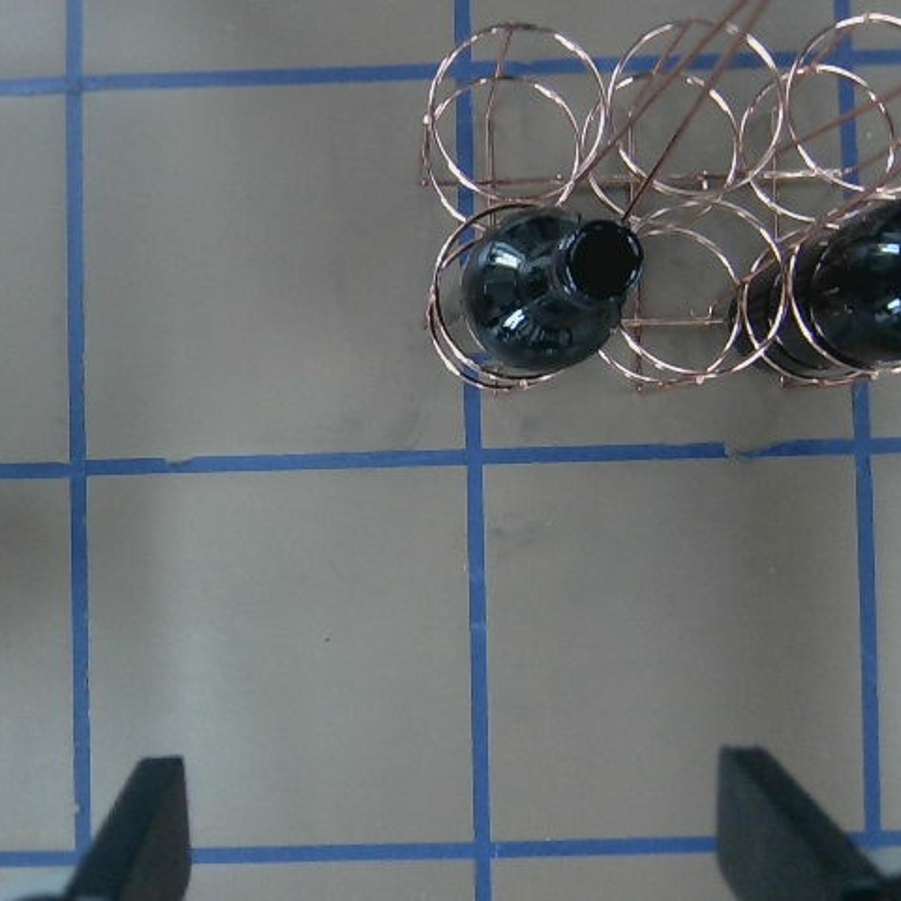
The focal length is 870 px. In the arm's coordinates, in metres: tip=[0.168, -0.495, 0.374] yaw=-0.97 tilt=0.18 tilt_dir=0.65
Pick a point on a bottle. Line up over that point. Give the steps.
Bottle: at (885, 291)
Going straight down, the gripper lands at: (410, 589)
Gap right in the picture ≈ 0.201 m
Gap up in the picture ≈ 0.136 m
Picture right, in the arm's axes = (cos(yaw), sin(yaw)) = (cos(-0.97), sin(-0.97)) = (0.565, -0.825)
Picture up, in the arm's axes = (-sin(yaw), cos(yaw)) = (0.825, 0.565)
Move = gap right × picture right + gap up × picture up = 0.201 × (0.565, -0.825) + 0.136 × (0.825, 0.565) = (0.226, -0.089) m
New position = tip + move = (0.168, -0.495) + (0.226, -0.089) = (0.394, -0.584) m
Length of the move = √(0.226² + (-0.089)²) = 0.243 m
Lined up to begin with (within 0.02 m)? 0.243 ≥ 0.02, so no
